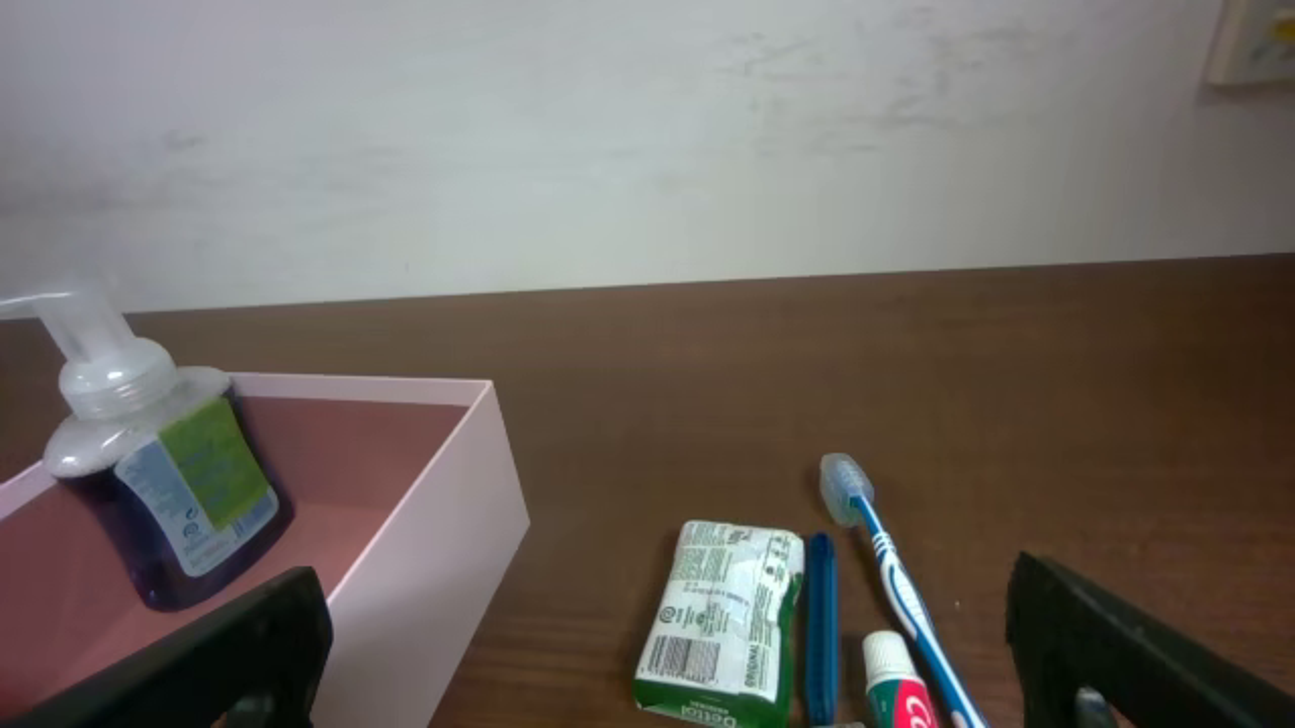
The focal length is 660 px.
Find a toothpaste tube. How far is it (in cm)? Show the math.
Position in the image: (897, 688)
Opposite edges: (866, 692), (918, 675)
Size in pixels = √((918 − 866)² + (692 − 675)²) = 55 px
Actual size ≈ 1.9 cm
Distance = focal length × actual size ÷ size in pixels = 660 × 1.9 ÷ 55 = 22.8 cm
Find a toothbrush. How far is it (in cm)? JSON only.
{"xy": [846, 488], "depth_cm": 32.5}
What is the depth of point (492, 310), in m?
0.62
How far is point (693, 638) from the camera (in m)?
0.25
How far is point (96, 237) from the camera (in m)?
0.68
